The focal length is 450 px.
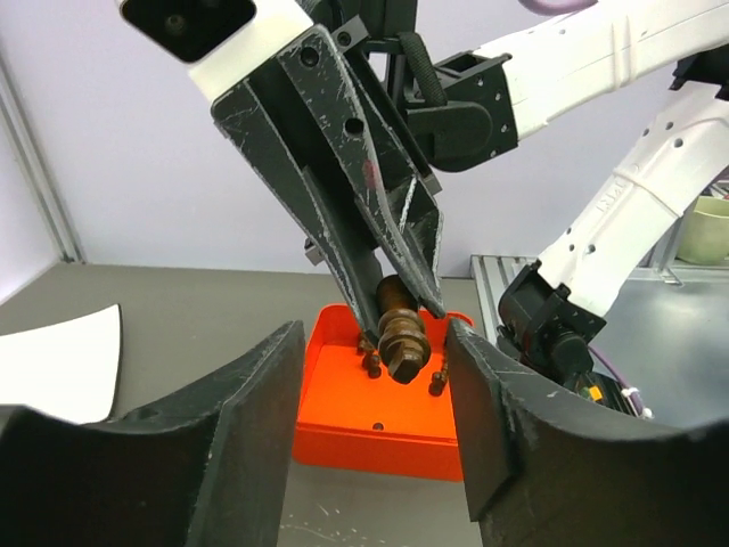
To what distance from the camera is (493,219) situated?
28.62 inches

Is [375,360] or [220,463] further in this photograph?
[375,360]

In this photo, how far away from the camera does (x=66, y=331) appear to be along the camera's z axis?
574 mm

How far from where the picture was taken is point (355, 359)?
547mm

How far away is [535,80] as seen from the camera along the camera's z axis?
281 mm

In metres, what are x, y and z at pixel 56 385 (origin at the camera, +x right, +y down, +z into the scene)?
(-0.351, 0.124, 0.492)

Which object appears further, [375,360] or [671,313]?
[671,313]

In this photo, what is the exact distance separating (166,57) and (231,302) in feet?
1.193

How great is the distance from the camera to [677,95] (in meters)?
0.347

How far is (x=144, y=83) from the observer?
0.653m

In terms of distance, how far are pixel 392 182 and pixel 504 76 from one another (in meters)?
0.123

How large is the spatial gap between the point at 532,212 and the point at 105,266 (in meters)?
0.718

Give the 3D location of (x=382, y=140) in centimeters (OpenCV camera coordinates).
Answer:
(0.5, -6.0, 20.1)

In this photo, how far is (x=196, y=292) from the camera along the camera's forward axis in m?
0.680

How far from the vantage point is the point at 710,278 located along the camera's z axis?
0.694 m

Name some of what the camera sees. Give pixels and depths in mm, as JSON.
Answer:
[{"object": "orange tray", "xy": [343, 399], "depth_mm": 492}]

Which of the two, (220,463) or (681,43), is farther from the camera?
(681,43)

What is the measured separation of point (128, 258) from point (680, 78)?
84.4 cm
